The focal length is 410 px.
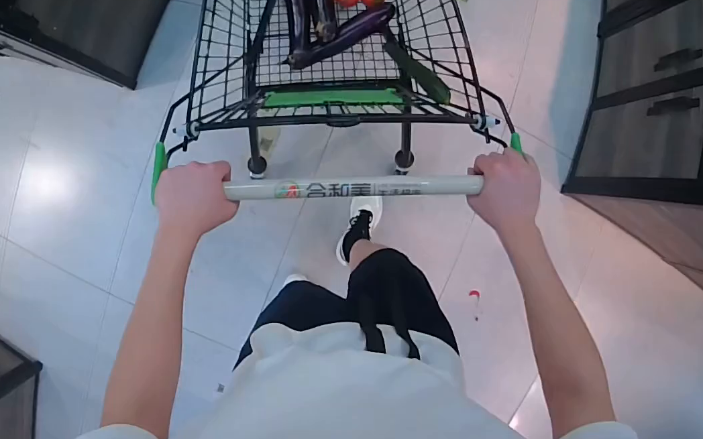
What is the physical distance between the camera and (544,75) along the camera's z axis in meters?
1.409

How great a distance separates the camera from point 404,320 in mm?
605

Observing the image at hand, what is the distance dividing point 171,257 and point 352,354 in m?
0.240

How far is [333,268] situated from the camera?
1407 mm

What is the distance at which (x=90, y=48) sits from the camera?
0.953 meters

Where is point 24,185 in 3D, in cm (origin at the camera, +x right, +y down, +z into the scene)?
(-124.1, -14.9, 121.6)

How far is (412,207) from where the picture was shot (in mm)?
1440

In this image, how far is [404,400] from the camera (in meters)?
0.355

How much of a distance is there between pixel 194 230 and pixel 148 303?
107mm

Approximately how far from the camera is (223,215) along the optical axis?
0.512m

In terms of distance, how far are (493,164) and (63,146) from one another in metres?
1.430

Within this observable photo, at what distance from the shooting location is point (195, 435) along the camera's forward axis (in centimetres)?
30.3

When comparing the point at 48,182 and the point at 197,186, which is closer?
the point at 197,186

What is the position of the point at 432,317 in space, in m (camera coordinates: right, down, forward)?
(0.134, 0.156, 0.648)

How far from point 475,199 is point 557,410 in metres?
0.299

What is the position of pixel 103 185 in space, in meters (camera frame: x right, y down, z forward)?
(-0.863, -0.129, 1.261)

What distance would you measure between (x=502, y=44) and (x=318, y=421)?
4.976ft

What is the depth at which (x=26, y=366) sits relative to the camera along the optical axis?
115.2cm

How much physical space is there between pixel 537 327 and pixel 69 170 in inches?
58.58
